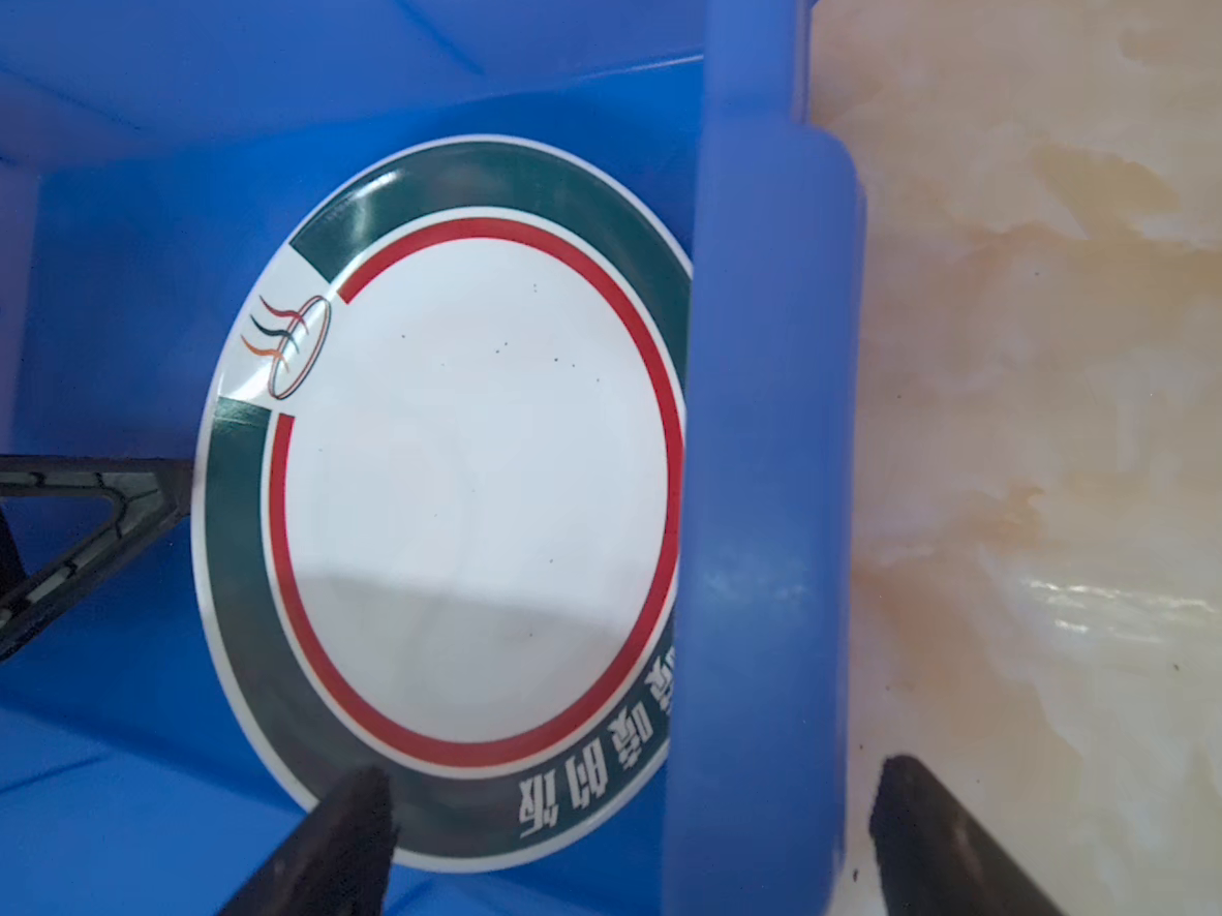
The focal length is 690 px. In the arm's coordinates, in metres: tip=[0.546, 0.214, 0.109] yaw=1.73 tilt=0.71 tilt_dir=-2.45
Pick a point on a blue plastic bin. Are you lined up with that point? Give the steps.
Blue plastic bin: pixel (93, 74)
Going straight down, the gripper lands at: (762, 663)
Error right in the image ≈ -0.197 m
Error up in the image ≈ 0.163 m
Image right, in the arm's axes = (cos(yaw), sin(yaw)) = (cos(1.73), sin(1.73)) = (-0.159, 0.987)
Image up, in the arm's axes = (-sin(yaw), cos(yaw)) = (-0.987, -0.159)
Move = error right · image right + error up · image up = -0.197 · (-0.159, 0.987) + 0.163 · (-0.987, -0.159) = (-0.130, -0.220) m
Target = tip + move = (0.546, 0.214) + (-0.130, -0.220) = (0.416, -0.006) m
Length of the move = √((-0.130)² + (-0.220)²) = 0.256 m
Lined up (within 0.02 m)? 0.256 ≥ 0.02, so no
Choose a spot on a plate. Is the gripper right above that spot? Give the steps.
Plate: pixel (437, 479)
Going straight down, the gripper lands at: (762, 663)
Error right in the image ≈ -0.088 m
Error up in the image ≈ 0.044 m
Image right, in the arm's axes = (cos(yaw), sin(yaw)) = (cos(1.73), sin(1.73)) = (-0.159, 0.987)
Image up, in the arm's axes = (-sin(yaw), cos(yaw)) = (-0.987, -0.159)
Move = error right · image right + error up · image up = -0.088 · (-0.159, 0.987) + 0.044 · (-0.987, -0.159) = (-0.029, -0.094) m
Target = tip + move = (0.546, 0.214) + (-0.029, -0.094) = (0.517, 0.120) m
Length of the move = √((-0.029)² + (-0.094)²) = 0.098 m
Lined up (within 0.02 m)? 0.098 ≥ 0.02, so no
